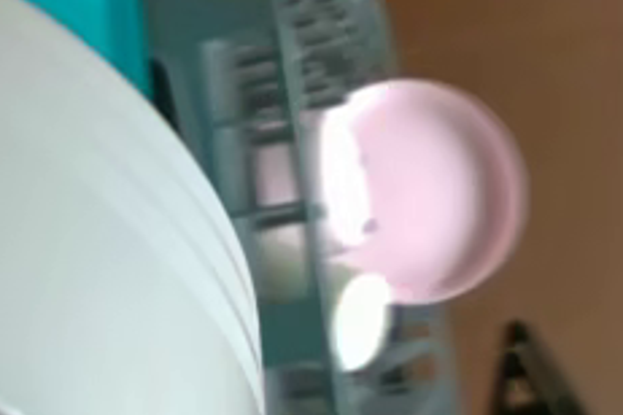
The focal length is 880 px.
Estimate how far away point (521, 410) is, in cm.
48.9
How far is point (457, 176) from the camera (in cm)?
74.1
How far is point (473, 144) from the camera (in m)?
0.740
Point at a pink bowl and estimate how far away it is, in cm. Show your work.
Position in the image: (422, 154)
Edge pixels: (399, 81), (453, 296)
Span in the image = sqrt((453 - 399)^2 + (296 - 81)^2) = 222 px
True span ≈ 18.0 cm
Distance from the camera = focal length * true span / span in the image = 880 * 18.0 / 222 = 71.4 cm
